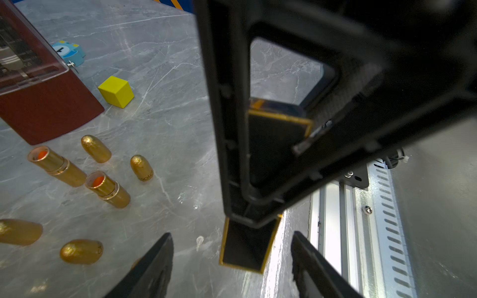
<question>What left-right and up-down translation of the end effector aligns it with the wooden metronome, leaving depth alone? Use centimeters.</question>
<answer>Move 22.3 cm left and 3.9 cm up to align with the wooden metronome.</answer>
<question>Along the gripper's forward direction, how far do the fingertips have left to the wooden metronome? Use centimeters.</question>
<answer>14.0 cm in the pointing direction.</answer>
